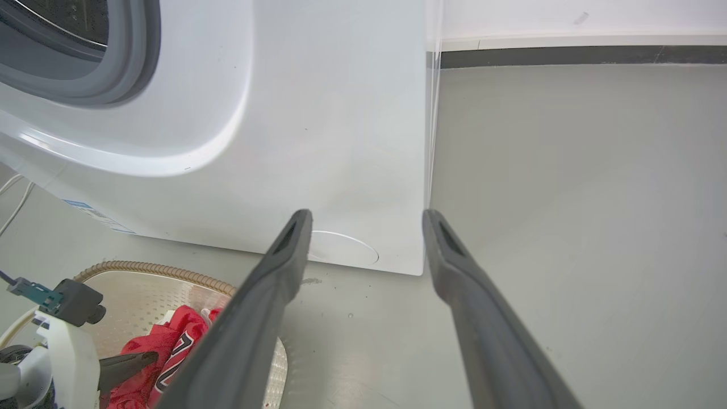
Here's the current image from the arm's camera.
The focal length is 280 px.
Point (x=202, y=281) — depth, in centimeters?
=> 30.9
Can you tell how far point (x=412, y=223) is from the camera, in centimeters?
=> 28.0
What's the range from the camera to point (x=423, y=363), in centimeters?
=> 35.6
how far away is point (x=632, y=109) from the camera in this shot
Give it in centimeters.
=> 54.2
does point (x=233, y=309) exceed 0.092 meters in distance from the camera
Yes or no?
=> No.
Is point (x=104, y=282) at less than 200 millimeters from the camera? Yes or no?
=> No.
